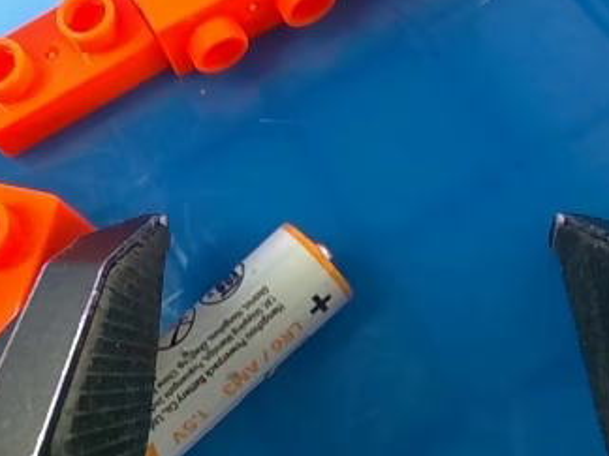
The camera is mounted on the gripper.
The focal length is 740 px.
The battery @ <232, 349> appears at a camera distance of 10.3cm.
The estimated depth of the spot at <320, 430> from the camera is 10.7cm.
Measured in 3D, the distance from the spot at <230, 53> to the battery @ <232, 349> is 4.7cm.
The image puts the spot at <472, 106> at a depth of 11.8cm.
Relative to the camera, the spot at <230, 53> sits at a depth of 11.7cm.
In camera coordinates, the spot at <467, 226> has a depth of 11.3cm.
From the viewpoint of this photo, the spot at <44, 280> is 7.6cm away.
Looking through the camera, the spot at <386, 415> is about 10.7cm away.
